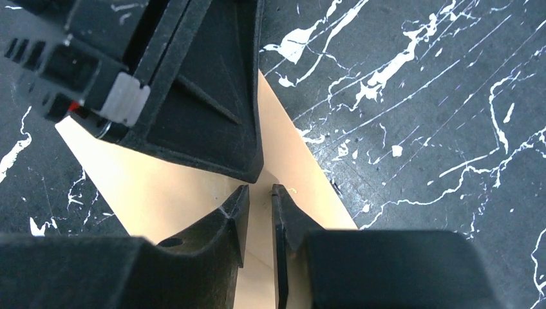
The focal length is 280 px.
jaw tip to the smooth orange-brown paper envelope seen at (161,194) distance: 5.4 cm
